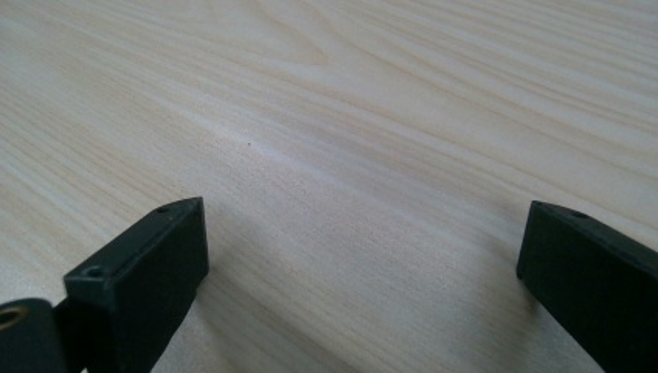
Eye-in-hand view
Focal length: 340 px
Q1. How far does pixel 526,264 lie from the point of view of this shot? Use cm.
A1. 8.6 cm

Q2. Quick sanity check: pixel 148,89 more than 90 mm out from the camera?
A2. yes

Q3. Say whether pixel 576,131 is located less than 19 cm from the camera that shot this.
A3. yes

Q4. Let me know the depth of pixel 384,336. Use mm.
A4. 90 mm

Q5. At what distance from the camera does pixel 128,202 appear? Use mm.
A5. 109 mm

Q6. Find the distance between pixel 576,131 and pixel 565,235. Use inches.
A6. 2.9 in

